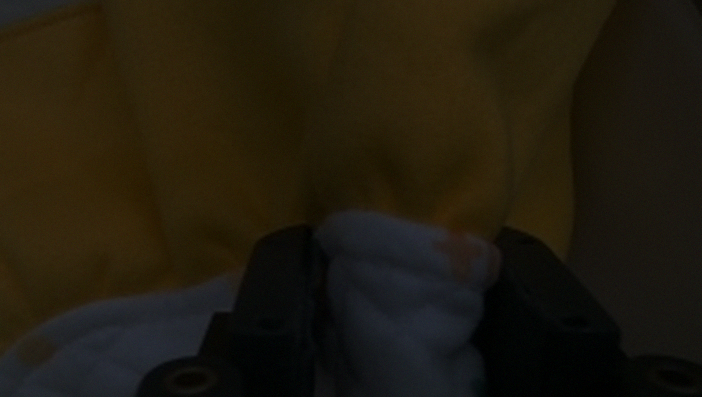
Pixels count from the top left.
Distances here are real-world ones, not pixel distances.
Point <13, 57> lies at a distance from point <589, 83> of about 12.6 cm.
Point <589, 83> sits 13.5 cm from the camera.
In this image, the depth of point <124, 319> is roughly 10.6 cm.
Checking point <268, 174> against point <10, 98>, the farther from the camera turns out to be point <10, 98>.
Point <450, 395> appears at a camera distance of 7.2 cm.
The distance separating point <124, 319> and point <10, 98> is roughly 6.6 cm.
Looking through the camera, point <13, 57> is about 14.2 cm away.
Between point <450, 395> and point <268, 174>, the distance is 4.9 cm.
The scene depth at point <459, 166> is 7.7 cm.
